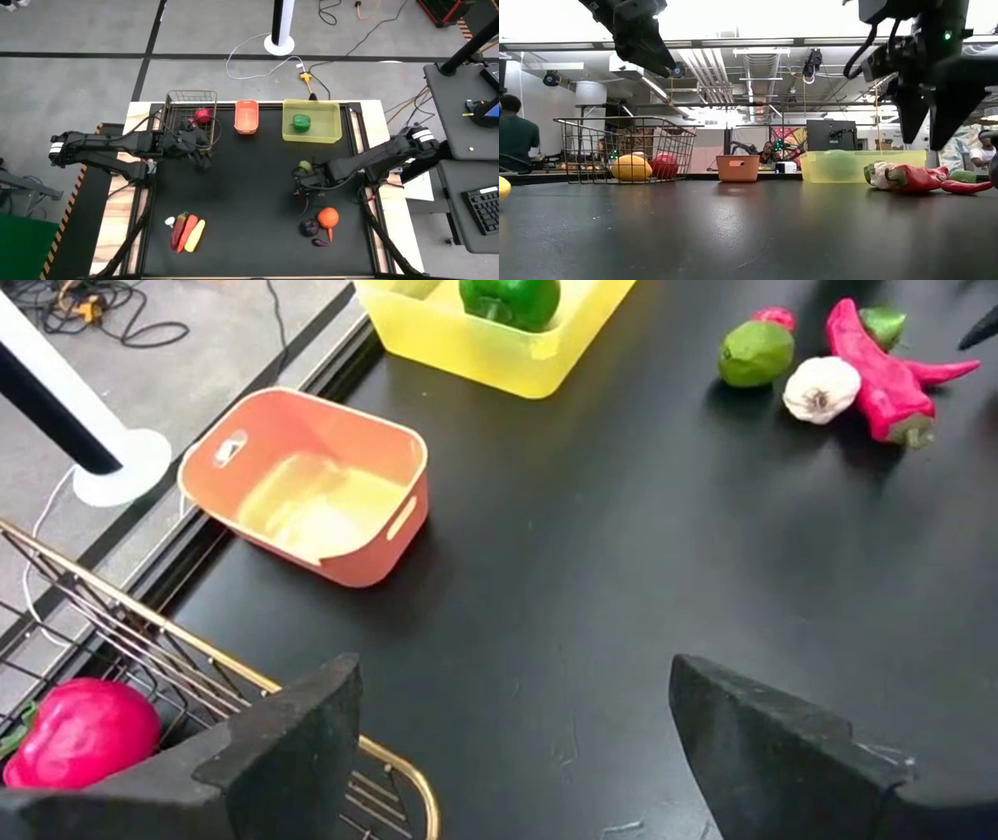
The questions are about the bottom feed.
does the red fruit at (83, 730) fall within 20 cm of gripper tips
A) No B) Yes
A) No

